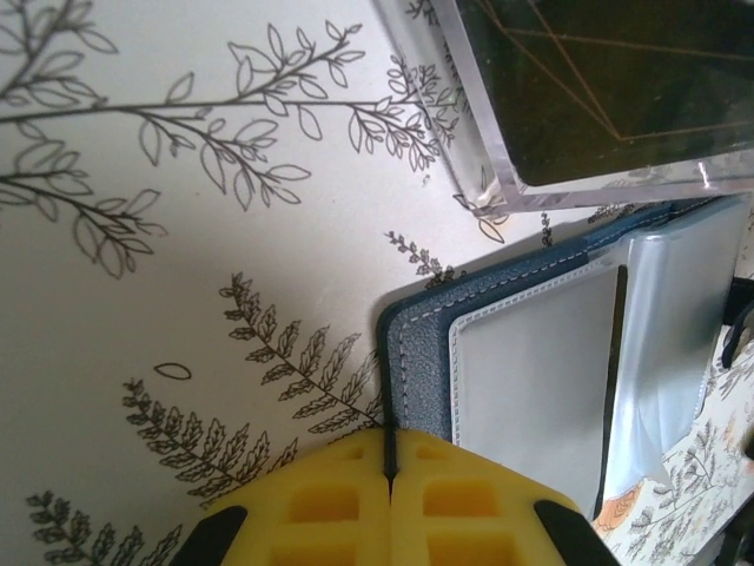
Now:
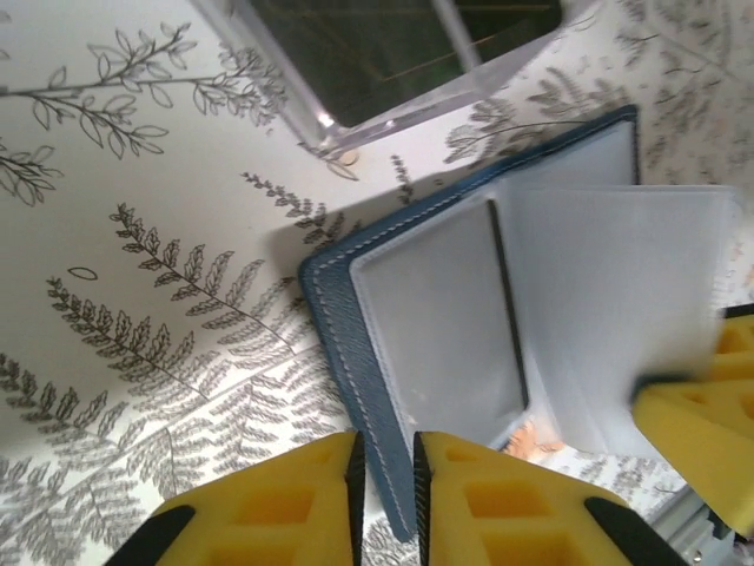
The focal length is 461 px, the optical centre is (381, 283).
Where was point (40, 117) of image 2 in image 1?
[148, 146]
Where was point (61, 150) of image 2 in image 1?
[170, 195]
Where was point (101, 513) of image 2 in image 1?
out of view
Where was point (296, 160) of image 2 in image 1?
[448, 217]
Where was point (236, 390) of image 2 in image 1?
hidden
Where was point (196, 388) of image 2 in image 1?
hidden
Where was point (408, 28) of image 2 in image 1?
[707, 80]
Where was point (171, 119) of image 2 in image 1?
[317, 157]
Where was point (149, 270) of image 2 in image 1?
[257, 363]
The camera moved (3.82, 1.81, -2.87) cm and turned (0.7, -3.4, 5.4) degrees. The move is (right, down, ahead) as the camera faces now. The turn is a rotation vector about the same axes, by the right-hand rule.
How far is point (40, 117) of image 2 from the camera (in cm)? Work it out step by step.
Same point in image 1: (148, 146)
Lens distortion: small
With the camera's turn undone = (148, 146) rotated by (-0.7, 3.4, -5.4) degrees = (171, 176)
Disparity in x = 171 − 40 = 131 px
Pixels from centre = 171 − 381 = -210 px
Depth = (focal length × move right − pixels from centre × move ahead) / disparity = (461 × 3.82 − (-210) × (-2.87)) / 131 = (1761.02 − 602.7) / 131 = 1158.32 / 131 = 8.8 cm
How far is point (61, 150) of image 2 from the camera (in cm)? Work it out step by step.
Same point in image 1: (170, 195)
Lens distortion: small
With the camera's turn undone = (170, 195) rotated by (-0.7, 3.4, -5.4) degrees = (196, 221)
Disparity in x = 196 − 61 = 135 px
Pixels from centre = 196 − 381 = -185 px
Depth = (focal length × move right − pixels from centre × move ahead) / disparity = (461 × 3.82 − (-185) × (-2.87)) / 135 = (1761.02 − 530.95) / 135 = 1230.07 / 135 = 9.1 cm
